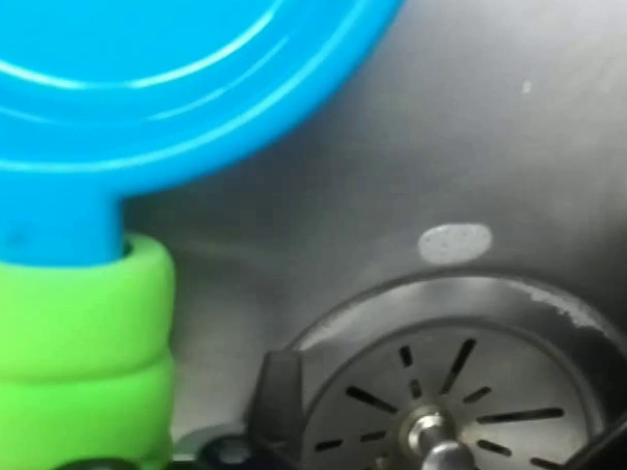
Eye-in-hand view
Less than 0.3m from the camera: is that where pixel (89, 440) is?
Yep.
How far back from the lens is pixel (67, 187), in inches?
4.8in.
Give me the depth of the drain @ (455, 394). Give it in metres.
The camera is 0.176m from the drain @ (455, 394).
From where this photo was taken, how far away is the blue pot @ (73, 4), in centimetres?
Approximately 14.3cm.
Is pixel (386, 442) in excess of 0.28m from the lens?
Nope.
